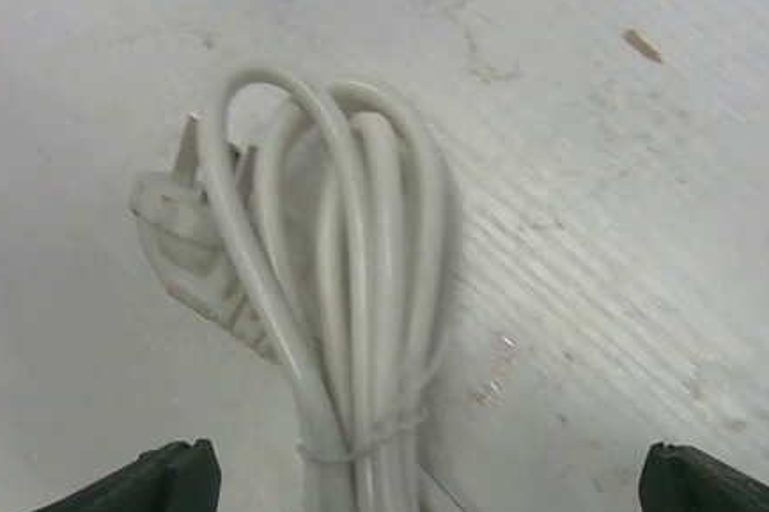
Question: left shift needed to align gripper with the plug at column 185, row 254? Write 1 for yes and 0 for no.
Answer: 1

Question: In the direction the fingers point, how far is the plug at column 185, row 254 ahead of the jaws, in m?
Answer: 0.082 meters

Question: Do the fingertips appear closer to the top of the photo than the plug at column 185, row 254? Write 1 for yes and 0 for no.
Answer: 0

